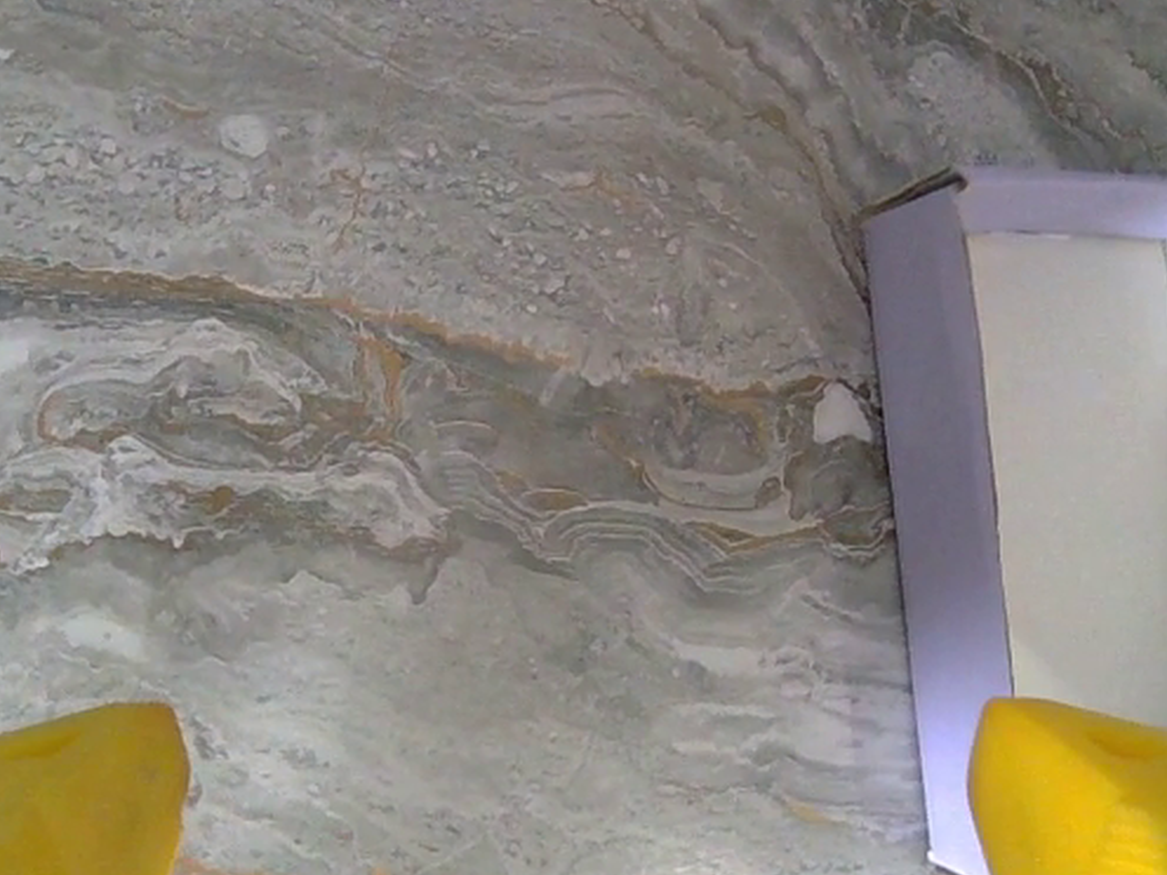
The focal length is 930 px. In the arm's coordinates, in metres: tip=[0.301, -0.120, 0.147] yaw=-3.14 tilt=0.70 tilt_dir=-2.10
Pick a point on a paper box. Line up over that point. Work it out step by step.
Paper box: at (1092, 365)
Going straight down, the gripper lands at: (352, 634)
Error right in the image ≈ 0.250 m
Error up in the image ≈ 0.081 m
Image right, in the arm's axes = (cos(yaw), sin(yaw)) = (cos(-3.14), sin(-3.14)) = (-1.000, -0.002)
Image up, in the arm's axes = (-sin(yaw), cos(yaw)) = (0.002, -1.000)
Move = error right × image right + error up × image up = 0.250 × (-1.000, -0.002) + 0.081 × (0.002, -1.000) = (-0.250, -0.082) m
Goal = tip + move = (0.301, -0.120) + (-0.250, -0.082) = (0.051, -0.202) m
Distance to move = √((-0.250)² + (-0.082)²) = 0.263 m
Lined up to begin with (within 0.02 m)? 0.263 ≥ 0.02, so no
